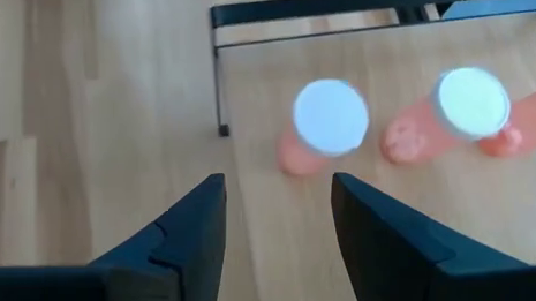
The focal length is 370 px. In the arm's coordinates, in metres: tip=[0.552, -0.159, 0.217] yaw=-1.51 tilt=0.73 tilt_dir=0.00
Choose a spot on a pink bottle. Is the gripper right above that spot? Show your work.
Pink bottle: at (326, 126)
Spot straight below the gripper: (263, 217)
Offset right in the image ≈ 0.016 m
Offset up in the image ≈ 0.023 m
Image right, in the arm's axes = (cos(yaw), sin(yaw)) = (cos(-1.51), sin(-1.51)) = (0.061, -0.998)
Image up, in the arm's axes = (-sin(yaw), cos(yaw)) = (0.998, 0.061)
Move = offset right * image right + offset up * image up = 0.016 * (0.061, -0.998) + 0.023 * (0.998, 0.061) = (0.024, -0.015) m
Goal = tip + move = (0.552, -0.159) + (0.024, -0.015) = (0.576, -0.174) m
Distance to move = sqrt(0.024^2 + (-0.015)^2) = 0.028 m
Lined up (within 0.02 m)? 0.028 >= 0.02, so no
